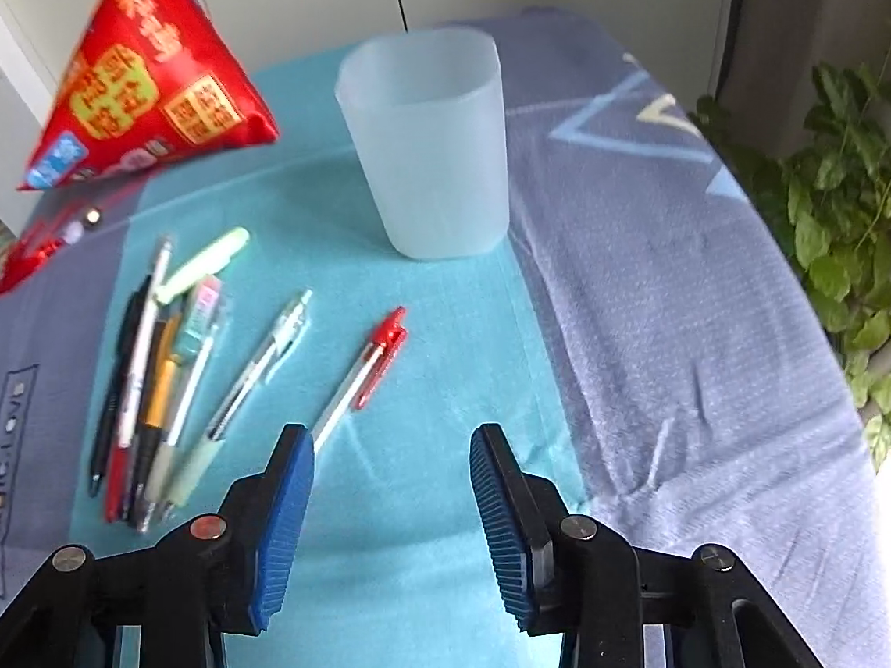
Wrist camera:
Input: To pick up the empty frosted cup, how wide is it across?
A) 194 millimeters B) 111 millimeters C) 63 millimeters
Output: C)
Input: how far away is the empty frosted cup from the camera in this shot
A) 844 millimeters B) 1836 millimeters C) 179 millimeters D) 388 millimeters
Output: C)
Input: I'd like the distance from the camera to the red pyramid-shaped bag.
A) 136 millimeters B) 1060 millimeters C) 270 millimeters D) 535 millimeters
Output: C)
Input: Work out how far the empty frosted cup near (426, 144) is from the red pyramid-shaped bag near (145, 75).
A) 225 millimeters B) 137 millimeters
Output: A)
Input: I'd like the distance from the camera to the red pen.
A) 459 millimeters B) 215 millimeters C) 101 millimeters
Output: B)
